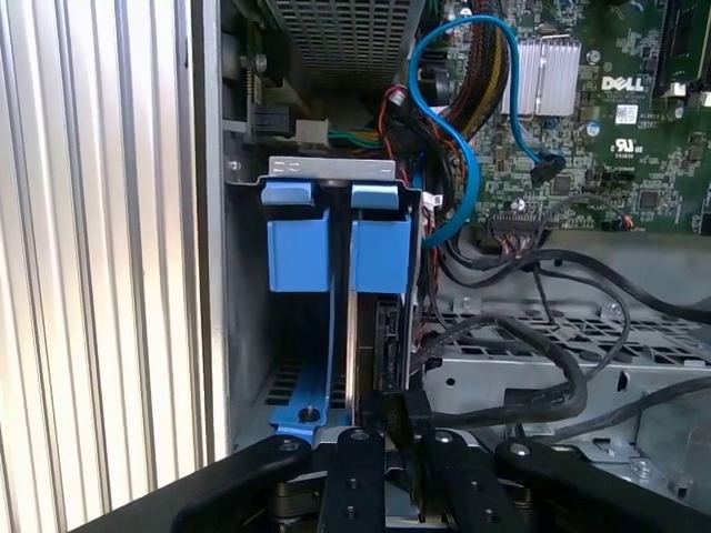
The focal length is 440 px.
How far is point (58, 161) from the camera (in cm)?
30.6
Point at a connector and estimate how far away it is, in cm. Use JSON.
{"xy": [551, 166], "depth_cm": 27.5}
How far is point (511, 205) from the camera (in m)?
0.283
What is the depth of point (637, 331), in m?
0.276
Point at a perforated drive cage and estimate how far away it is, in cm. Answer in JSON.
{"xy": [351, 41], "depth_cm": 18.0}
